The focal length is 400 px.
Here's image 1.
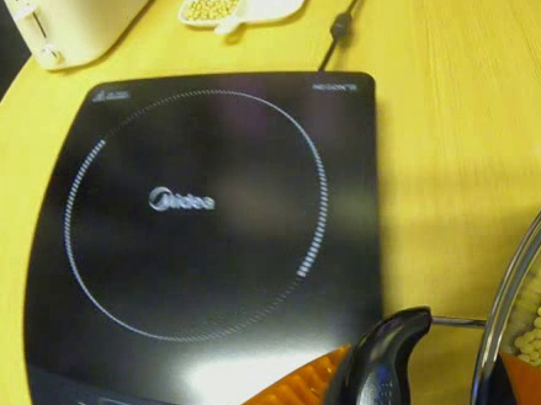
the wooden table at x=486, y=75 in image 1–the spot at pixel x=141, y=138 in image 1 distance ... 13.0 inches
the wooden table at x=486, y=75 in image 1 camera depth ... 13.2 inches
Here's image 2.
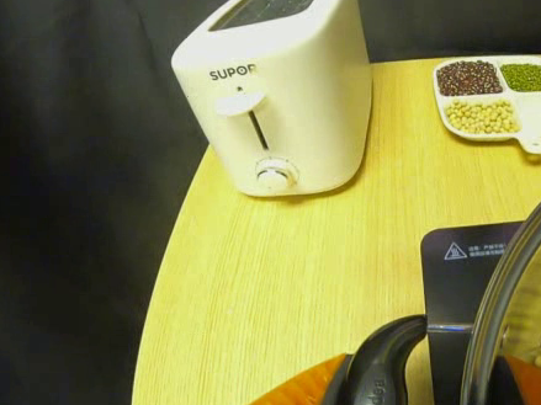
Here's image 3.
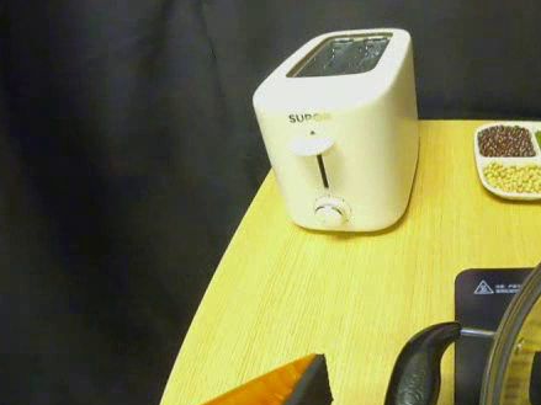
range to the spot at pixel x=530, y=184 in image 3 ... 13.1 inches
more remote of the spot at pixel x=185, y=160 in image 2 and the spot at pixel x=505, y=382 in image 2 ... the spot at pixel x=185, y=160 in image 2
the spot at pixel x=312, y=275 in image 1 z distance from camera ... 9.1 inches
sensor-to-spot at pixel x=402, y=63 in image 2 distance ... 17.0 inches
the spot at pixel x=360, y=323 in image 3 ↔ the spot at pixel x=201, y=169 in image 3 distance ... 15.4 inches
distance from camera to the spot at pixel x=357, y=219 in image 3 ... 13.7 inches
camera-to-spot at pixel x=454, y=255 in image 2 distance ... 8.1 inches
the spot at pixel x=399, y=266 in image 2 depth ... 10.3 inches
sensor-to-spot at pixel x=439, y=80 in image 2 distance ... 14.7 inches
